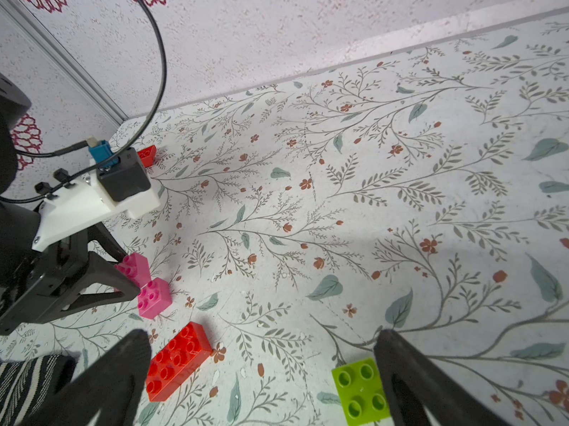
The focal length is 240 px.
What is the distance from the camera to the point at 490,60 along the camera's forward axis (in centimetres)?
31.0

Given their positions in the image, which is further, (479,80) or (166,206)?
(166,206)

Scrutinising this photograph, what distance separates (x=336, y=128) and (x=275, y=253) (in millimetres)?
187

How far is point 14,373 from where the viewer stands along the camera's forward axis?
0.299m

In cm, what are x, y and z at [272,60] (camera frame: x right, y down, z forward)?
(-2.6, -29.0, 48.0)

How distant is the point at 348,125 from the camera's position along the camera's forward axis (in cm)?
33.5

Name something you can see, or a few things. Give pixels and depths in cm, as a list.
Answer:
- lime-green brick (358, 391): 17.1 cm

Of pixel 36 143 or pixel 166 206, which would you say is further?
pixel 36 143

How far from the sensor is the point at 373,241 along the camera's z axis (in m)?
0.242

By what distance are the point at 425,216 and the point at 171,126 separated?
1.715 feet

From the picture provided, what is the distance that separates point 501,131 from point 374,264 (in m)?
0.181

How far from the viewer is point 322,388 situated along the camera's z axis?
0.195 metres

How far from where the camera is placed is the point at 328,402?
190mm

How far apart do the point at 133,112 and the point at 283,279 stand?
0.724m

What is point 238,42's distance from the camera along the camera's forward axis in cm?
46.4

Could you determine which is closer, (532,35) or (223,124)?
(532,35)

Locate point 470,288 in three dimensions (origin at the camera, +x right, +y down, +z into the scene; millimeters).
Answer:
(142, 54, 199)

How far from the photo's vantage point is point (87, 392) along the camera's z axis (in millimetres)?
60
